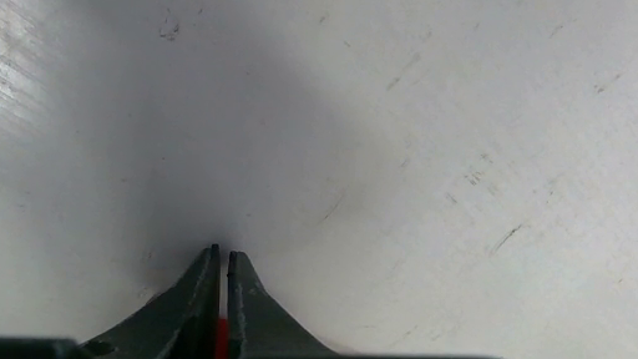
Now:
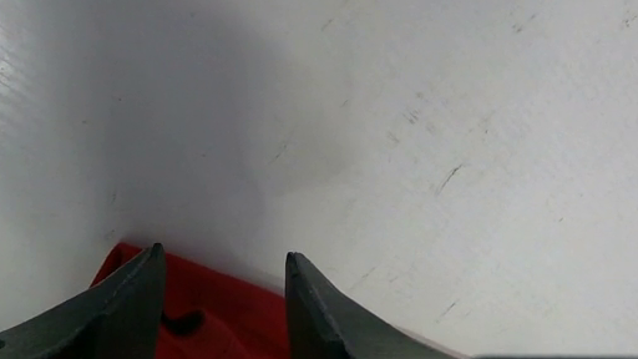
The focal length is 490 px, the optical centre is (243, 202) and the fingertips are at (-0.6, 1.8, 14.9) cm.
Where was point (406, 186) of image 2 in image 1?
[459, 246]
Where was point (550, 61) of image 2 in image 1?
[629, 122]
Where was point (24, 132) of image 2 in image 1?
[59, 190]
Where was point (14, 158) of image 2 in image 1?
[47, 216]
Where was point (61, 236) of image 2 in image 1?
[91, 292]
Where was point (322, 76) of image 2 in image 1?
[382, 136]
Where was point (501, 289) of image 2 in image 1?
[548, 348]
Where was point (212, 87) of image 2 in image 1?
[263, 146]
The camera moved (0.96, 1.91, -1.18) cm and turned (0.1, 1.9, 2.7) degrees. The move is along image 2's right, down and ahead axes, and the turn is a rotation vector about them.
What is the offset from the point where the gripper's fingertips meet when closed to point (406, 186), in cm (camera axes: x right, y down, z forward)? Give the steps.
In image 1: (459, 246)
Lens distortion: small
With the camera's turn undone = (459, 246) rotated by (-0.1, -1.9, -2.7) degrees = (442, 237)
Parallax in y = 237 − 186 = 51 px
Pixels from centre = 237 − 202 = 35 px
Depth = (focal length × move down − pixels from centre × move ahead) / parallax = (490 × 1.91 − 35 × (-1.18)) / 51 = (935.9 − (-41.3)) / 51 = 977.2 / 51 = 19.2 cm
Right of the camera = (x − centre x) × depth / focal length = (406 − 243) × 19.2 / 490 = 6.4 cm
Down from the camera = (y − centre y) × depth / focal length = (186 − 202) × 19.2 / 490 = -0.6 cm
Offset = (right, down, depth) − fingertips = (6.4, -0.6, 19.2) − (-0.6, 1.8, 14.9) = (7.0, -2.4, 4.3) cm
Is that point where the fingertips would close? no
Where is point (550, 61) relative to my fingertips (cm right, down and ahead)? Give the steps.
In image 1: (629, 122)
Lens distortion: small
With the camera's turn undone = (629, 122) rotated by (-0.1, -1.9, -2.7) degrees = (599, 108)
Parallax in x = 599 − 550 = 49 px
Pixels from centre = 599 − 243 = 356 px
Depth = (focal length × move right − pixels from centre × move ahead) / parallax = (490 × 0.96 − 356 × (-1.18)) / 49 = (470.4 − (-420.08)) / 49 = 890.48 / 49 = 18.2 cm
Right of the camera ≈ 11.6 cm
Down from the camera ≈ -5.3 cm
Offset = (right, down, depth) − fingertips = (11.6, -5.3, 18.2) − (-0.6, 1.8, 14.9) = (12.2, -7.1, 3.3) cm
Is that point where the fingertips would close? no
